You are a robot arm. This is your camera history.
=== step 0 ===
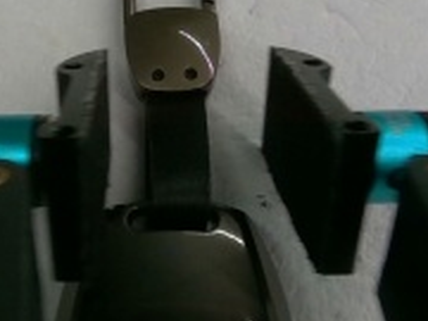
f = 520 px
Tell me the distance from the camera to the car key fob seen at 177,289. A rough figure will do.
0.07 metres.
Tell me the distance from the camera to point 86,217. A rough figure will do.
0.07 metres.
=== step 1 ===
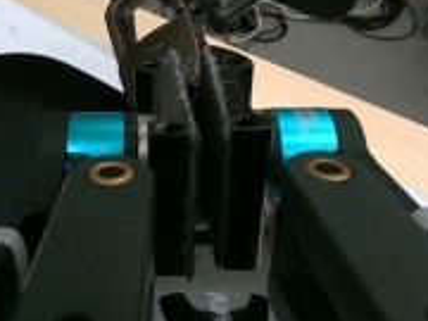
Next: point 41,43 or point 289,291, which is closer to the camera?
Point 289,291.
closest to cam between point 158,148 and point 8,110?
Point 158,148.
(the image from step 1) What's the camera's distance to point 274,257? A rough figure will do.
0.09 metres.
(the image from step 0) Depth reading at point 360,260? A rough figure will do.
0.10 metres.
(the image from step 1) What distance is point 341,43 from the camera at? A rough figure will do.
1.42 metres.
